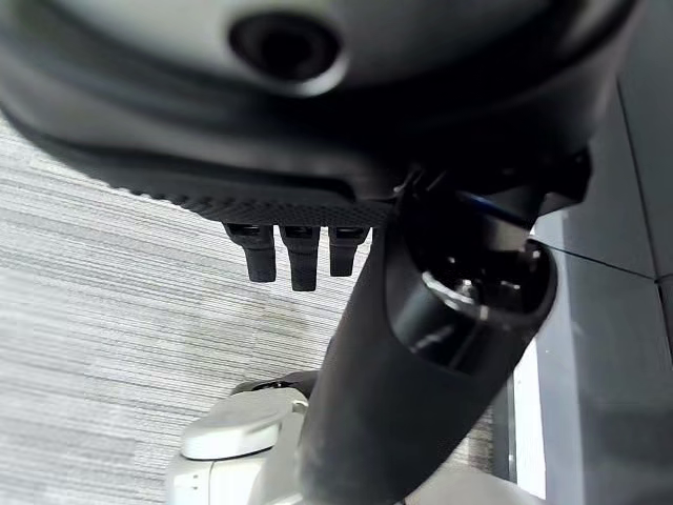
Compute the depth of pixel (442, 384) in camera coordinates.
0.070 m

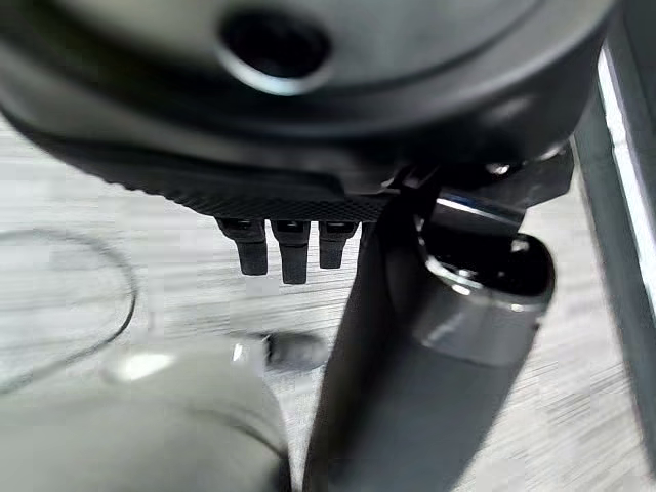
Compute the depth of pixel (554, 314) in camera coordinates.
0.901 m

